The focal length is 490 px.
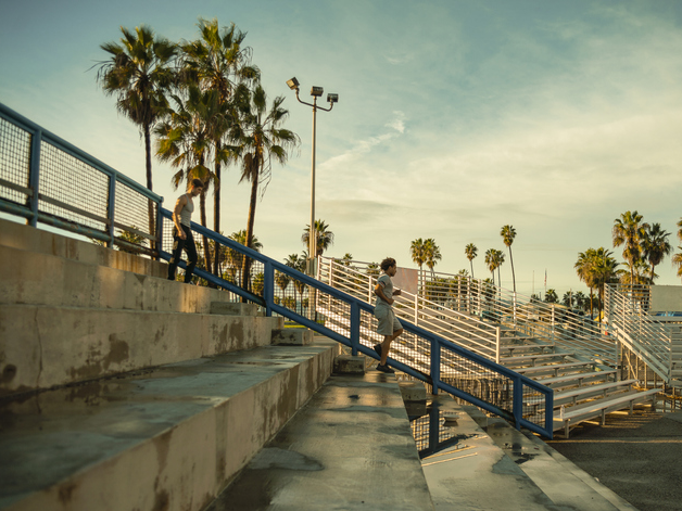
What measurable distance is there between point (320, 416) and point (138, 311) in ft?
5.54

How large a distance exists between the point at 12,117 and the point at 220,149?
663 inches

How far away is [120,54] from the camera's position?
19.8m

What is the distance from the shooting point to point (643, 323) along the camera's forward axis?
1585 cm

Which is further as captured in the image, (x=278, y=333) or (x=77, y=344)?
(x=278, y=333)

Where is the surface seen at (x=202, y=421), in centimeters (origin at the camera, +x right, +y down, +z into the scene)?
(-58, 70, 206)

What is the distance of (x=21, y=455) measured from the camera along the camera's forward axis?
1455 millimetres

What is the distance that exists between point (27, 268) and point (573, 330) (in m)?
15.4

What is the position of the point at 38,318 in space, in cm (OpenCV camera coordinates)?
(-139, 29, 229)

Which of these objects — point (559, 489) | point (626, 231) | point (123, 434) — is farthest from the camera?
point (626, 231)

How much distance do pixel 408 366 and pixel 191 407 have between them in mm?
5994

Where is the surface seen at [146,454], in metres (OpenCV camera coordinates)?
(-0.64, 0.66, 1.63)

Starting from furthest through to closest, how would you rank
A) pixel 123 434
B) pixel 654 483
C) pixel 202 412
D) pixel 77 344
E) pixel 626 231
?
pixel 626 231
pixel 654 483
pixel 77 344
pixel 202 412
pixel 123 434

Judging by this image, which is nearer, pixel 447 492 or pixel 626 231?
pixel 447 492

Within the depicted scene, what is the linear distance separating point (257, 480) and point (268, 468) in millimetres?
192

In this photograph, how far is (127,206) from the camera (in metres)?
6.58

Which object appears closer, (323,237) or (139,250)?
(139,250)

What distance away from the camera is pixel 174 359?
3.81m

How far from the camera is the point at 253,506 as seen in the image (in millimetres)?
2142

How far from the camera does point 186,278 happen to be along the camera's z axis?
6671mm

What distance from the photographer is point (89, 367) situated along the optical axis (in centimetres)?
272

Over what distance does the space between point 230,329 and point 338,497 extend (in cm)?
314

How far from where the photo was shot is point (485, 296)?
15.4 m
